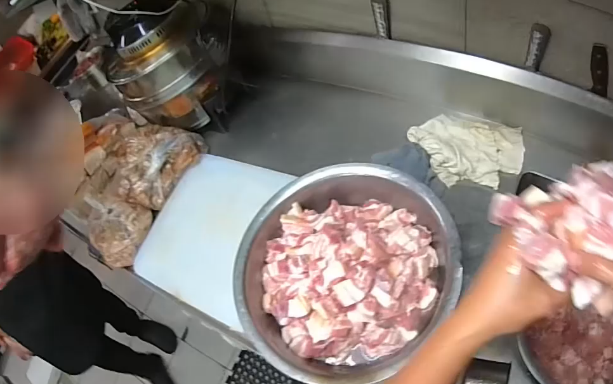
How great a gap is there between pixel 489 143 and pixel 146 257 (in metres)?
0.852

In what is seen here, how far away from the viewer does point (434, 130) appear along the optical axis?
0.852 metres

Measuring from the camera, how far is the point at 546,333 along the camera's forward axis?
0.770 m

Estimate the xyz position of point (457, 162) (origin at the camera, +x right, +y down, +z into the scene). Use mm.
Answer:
(308, -68, 772)

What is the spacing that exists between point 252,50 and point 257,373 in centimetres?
125.9

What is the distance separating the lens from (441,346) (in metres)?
0.326

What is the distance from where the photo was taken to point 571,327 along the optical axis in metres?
0.748

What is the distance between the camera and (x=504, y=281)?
314 mm

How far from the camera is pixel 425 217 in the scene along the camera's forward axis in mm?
730

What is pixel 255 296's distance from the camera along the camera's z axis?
67.3 centimetres

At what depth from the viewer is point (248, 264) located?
690 millimetres

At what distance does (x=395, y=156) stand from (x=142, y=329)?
1.704m

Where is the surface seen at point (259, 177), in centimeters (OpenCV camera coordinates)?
(-11.4, -3.6, 95.6)

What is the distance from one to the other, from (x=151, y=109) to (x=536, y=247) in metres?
0.971

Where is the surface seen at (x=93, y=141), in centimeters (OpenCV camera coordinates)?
(-58.6, -16.1, 95.4)

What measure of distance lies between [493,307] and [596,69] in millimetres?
561

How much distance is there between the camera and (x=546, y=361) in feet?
2.411
